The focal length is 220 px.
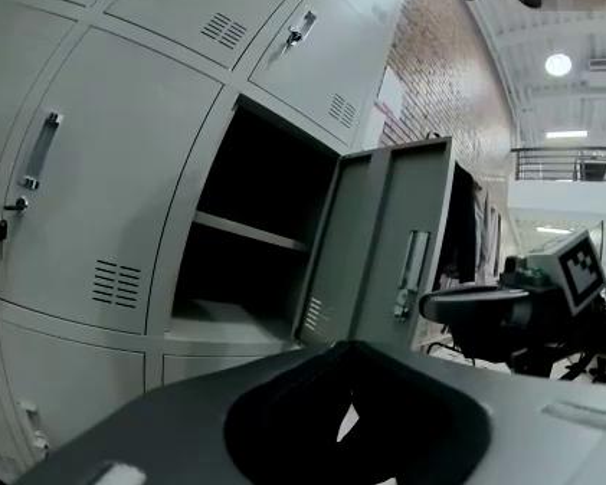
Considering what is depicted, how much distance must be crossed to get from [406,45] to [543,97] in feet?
12.302

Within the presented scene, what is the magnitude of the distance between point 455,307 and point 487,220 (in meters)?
1.396

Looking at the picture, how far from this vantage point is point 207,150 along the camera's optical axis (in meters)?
0.329

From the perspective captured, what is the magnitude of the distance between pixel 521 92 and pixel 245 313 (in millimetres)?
5347

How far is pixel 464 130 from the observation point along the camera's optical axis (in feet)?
5.761

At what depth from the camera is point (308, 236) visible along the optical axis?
505mm

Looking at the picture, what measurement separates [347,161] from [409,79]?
4.841ft

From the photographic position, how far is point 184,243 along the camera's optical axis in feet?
1.081

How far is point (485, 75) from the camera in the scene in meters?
2.085

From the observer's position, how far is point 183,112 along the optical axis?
11.87 inches

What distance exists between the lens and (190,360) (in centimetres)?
33.9

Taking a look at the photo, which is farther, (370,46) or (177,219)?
(370,46)

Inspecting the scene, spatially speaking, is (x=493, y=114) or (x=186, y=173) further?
(x=493, y=114)

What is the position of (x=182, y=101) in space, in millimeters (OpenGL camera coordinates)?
(-197, 212, -297)

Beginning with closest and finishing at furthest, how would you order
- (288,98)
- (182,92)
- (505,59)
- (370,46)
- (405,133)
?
(182,92) → (288,98) → (370,46) → (405,133) → (505,59)

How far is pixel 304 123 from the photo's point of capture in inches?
15.87

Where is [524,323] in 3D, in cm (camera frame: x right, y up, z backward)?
(18.4, -7.2, -11.7)
